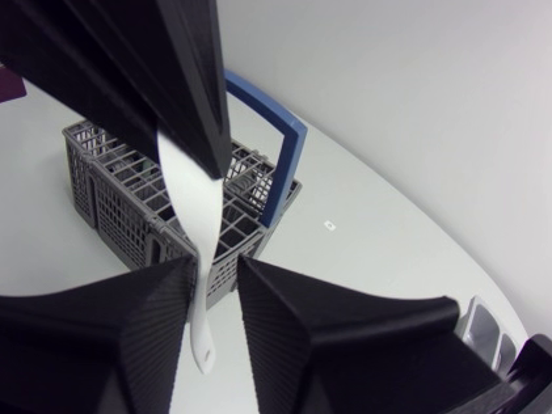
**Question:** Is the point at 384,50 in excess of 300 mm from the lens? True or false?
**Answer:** True.

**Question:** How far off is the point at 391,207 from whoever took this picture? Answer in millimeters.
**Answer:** That's 582 mm.

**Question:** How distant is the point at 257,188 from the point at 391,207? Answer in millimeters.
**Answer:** My estimate is 392 mm.

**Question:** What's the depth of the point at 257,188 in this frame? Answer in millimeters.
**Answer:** That's 286 mm.

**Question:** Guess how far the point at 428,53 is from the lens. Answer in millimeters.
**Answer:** Depth: 494 mm.

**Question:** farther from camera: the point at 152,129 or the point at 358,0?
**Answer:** the point at 358,0

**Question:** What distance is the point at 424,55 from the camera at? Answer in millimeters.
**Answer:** Estimated at 502 mm.

